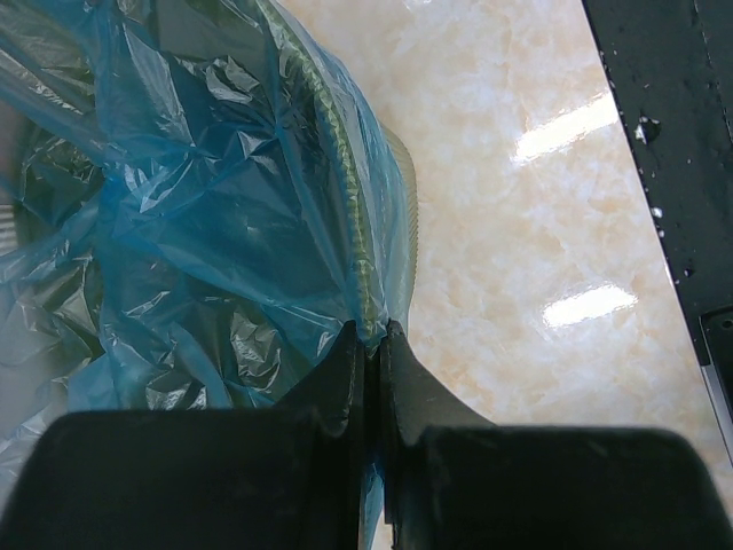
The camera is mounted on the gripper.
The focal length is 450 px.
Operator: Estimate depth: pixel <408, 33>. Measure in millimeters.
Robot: 364 mm
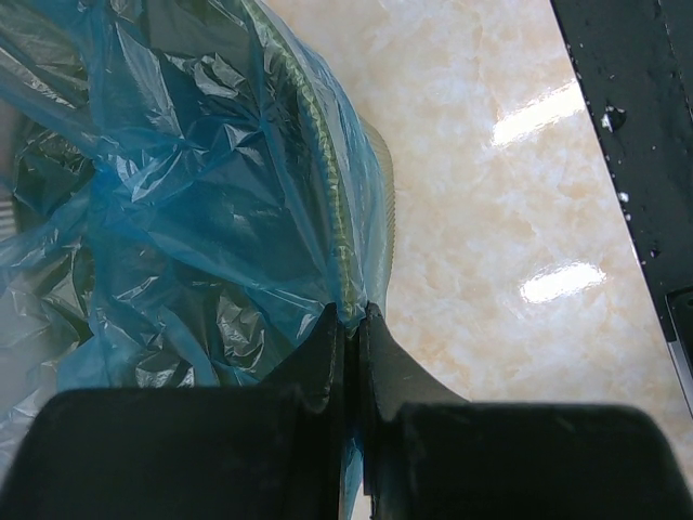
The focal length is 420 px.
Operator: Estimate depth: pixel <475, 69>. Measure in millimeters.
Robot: 354 mm
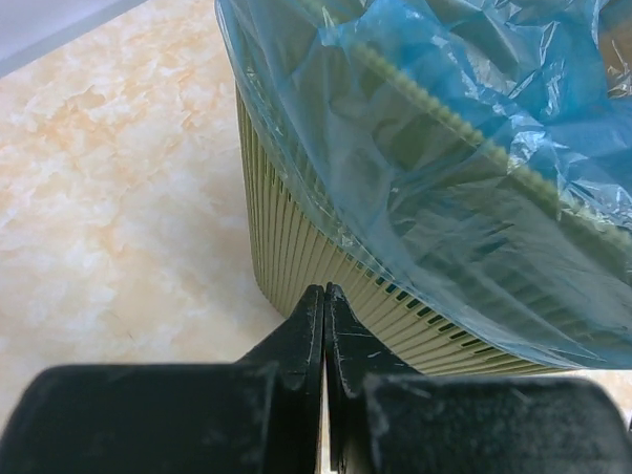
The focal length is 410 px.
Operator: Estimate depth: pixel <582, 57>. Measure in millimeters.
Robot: 141 mm
